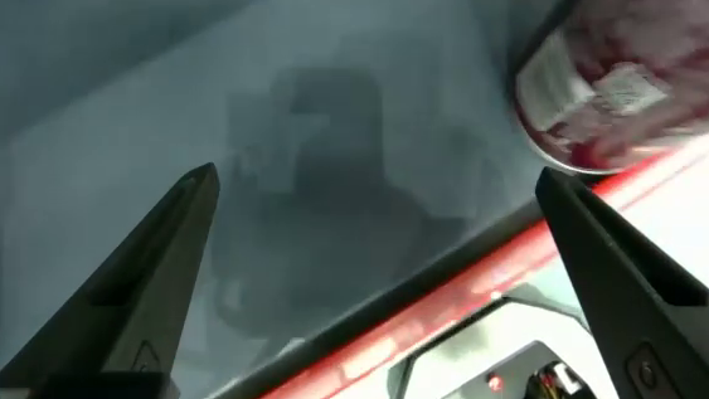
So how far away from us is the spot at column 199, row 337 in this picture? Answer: about 6 in
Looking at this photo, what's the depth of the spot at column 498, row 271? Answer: about 6 in
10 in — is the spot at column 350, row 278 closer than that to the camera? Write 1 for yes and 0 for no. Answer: 1
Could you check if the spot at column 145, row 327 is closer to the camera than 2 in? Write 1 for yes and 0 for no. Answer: 0
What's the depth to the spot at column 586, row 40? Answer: about 5 in
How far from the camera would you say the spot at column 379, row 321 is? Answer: about 6 in
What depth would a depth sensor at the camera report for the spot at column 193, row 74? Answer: about 7 in
